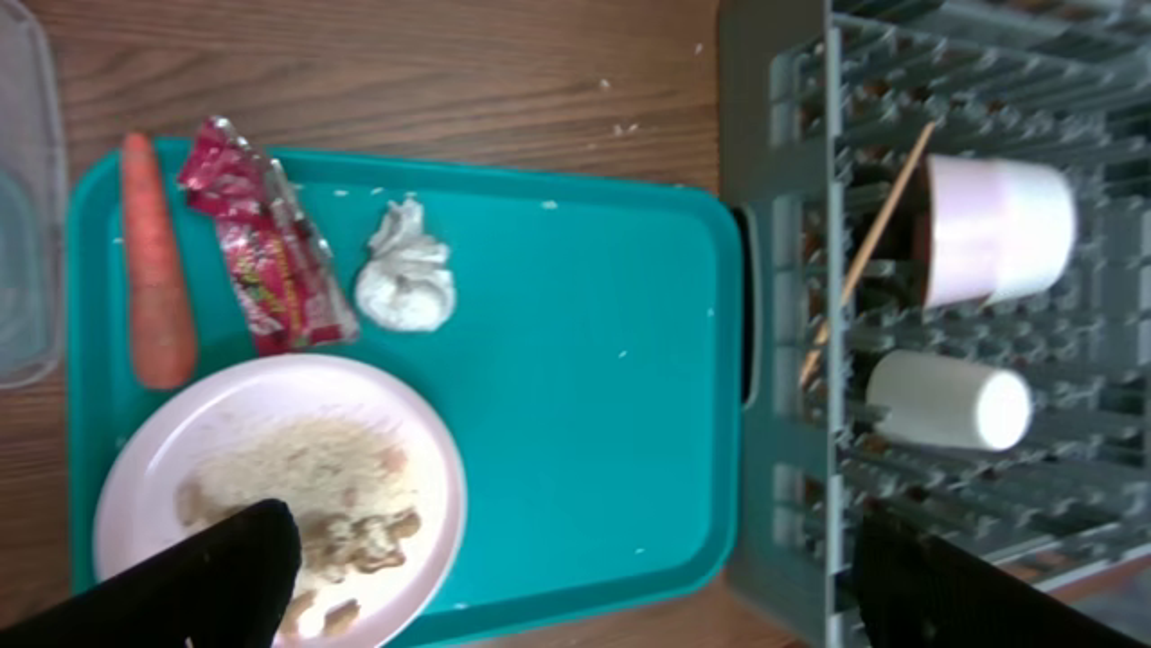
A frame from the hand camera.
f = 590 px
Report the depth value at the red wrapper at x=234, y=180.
286 mm.
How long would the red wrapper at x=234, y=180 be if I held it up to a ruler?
122 mm.
